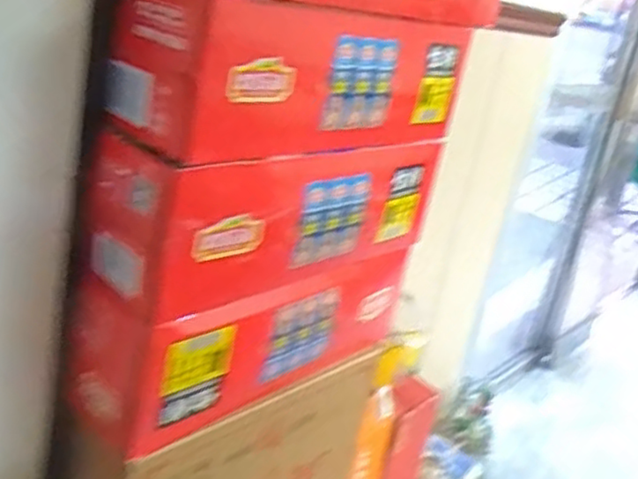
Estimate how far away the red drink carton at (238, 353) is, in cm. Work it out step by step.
Edges: (70, 373), (385, 336)
Actual size ≈ 33.6 cm
Size in pixels = √((385 - 70)² + (373 - 336)²) = 317 px
Focal length ≈ 660 px
Depth = focal length · actual size / size in pixels = 660 · 33.6 / 317 = 70.0 cm
